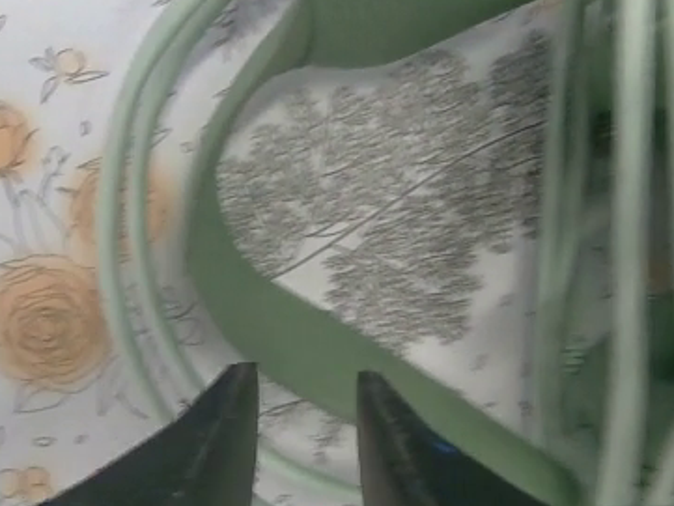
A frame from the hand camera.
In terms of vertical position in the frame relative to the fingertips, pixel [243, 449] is further down.
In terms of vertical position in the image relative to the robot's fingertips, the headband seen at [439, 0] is further up.
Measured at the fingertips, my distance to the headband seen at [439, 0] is 0.105 metres.
